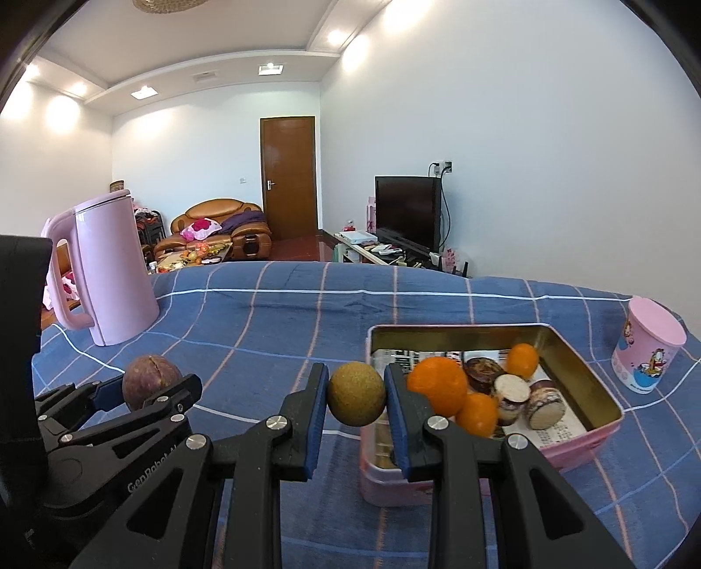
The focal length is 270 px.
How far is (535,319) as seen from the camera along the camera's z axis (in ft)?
0.891

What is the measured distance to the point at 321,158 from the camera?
3890mm

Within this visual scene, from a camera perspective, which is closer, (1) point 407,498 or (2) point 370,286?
(1) point 407,498

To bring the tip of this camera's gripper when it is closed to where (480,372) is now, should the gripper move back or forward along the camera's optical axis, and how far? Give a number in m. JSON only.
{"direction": "forward", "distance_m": 0.088}

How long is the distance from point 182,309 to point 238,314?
0.390 ft

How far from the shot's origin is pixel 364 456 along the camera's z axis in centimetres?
12.5

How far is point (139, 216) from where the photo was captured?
2798 mm

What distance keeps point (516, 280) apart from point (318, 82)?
4829mm

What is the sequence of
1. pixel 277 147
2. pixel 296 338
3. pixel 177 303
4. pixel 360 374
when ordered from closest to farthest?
pixel 360 374 → pixel 296 338 → pixel 177 303 → pixel 277 147

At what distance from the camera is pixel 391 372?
0.358 ft

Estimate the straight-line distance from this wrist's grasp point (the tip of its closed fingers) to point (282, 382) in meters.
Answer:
0.139

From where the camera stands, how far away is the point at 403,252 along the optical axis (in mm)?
1737

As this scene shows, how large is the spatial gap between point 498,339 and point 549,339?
6.2 centimetres

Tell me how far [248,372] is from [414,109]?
2043 mm

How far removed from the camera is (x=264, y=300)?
1.088 feet

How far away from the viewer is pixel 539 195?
90.3 centimetres

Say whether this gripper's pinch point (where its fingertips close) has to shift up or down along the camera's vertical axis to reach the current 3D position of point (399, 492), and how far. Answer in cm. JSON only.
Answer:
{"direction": "down", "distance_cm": 7.0}

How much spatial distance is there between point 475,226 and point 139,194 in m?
4.521

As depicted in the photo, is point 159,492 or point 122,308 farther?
point 122,308

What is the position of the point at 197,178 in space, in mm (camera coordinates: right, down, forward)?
(-2391, -1886, 3317)

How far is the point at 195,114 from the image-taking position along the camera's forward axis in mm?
2878

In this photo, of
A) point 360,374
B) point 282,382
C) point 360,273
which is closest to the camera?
point 360,374

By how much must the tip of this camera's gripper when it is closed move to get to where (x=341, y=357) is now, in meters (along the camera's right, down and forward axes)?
(-0.014, 0.022, 0.148)

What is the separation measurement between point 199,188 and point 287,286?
13.718 feet

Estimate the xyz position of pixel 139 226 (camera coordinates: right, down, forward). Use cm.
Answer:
(-300.9, -106.2, 278.6)

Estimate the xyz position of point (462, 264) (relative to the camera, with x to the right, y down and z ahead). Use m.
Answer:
(0.605, -0.208, 1.405)
